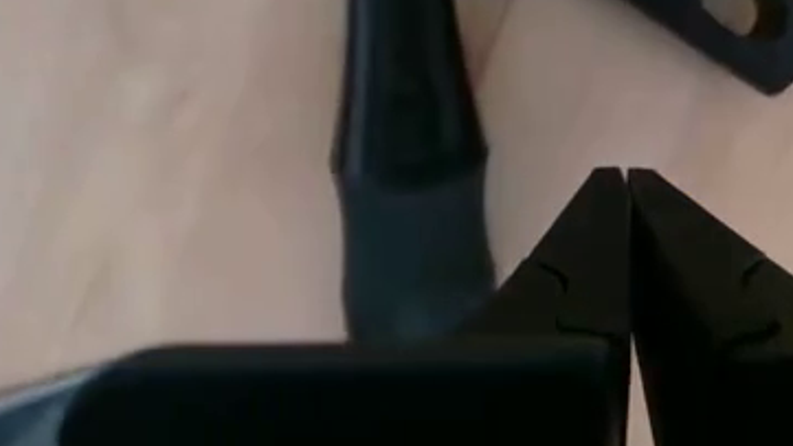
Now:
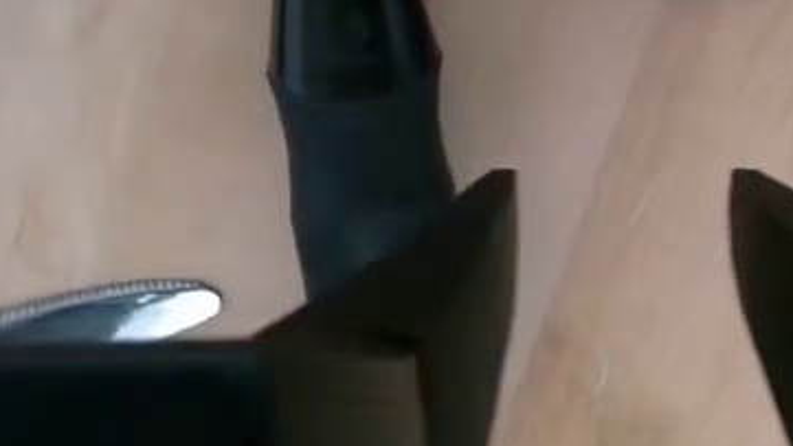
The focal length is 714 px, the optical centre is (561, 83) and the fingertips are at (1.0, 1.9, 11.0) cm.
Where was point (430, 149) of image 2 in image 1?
[476, 237]
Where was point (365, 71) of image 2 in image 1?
[419, 162]
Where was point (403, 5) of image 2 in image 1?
[456, 103]
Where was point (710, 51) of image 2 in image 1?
[741, 145]
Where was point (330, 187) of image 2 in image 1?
[381, 269]
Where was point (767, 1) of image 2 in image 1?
out of view
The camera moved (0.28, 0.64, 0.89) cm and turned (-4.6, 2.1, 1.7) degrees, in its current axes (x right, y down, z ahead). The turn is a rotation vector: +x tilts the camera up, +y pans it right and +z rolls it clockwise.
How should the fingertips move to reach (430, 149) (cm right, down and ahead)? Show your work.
Match in image 1: (476, 237)
Lens distortion: small
Without the rotation = (476, 237) rotated by (4.6, -2.1, -1.7) degrees = (454, 181)
Disparity in y = 181 - 149 = 32 px
Pixels from centre = 181 - 83 = 98 px
Depth = (focal length · move down - pixels from centre · move ahead) / disparity = (714 · 0.64 - 98 · 0.89) / 32 = (456.96 - 87.22) / 32 = 369.74 / 32 = 11.6 cm
Right of the camera = (x - centre x) · depth / focal length = (430 - 561) · 11.6 / 714 = -2.1 cm
Down from the camera = (y - centre y) · depth / focal length = (149 - 83) · 11.6 / 714 = 1.1 cm
Offset = (right, down, depth) - fingertips = (-2.1, 1.1, 11.6) - (1.0, 1.9, 11.0) = (-3.1, -0.8, 0.6) cm
Between the fingers? maybe
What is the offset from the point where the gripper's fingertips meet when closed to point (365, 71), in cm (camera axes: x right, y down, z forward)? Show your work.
Match in image 1: (419, 162)
Lens distortion: small
Without the rotation = (419, 162) rotated by (4.6, -2.1, -1.7) degrees = (394, 109)
Disparity in y = 109 - 71 = 38 px
Pixels from centre = 109 - 83 = 26 px
Depth = (focal length · move down - pixels from centre · move ahead) / disparity = (714 · 0.64 - 26 · 0.89) / 38 = (456.96 - 23.14) / 38 = 433.82 / 38 = 11.4 cm
Right of the camera = (x - centre x) · depth / focal length = (365 - 561) · 11.4 / 714 = -3.1 cm
Down from the camera = (y - centre y) · depth / focal length = (71 - 83) · 11.4 / 714 = -0.2 cm
Offset = (right, down, depth) - fingertips = (-3.1, -0.2, 11.4) - (1.0, 1.9, 11.0) = (-4.1, -2.1, 0.4) cm
Between the fingers? no
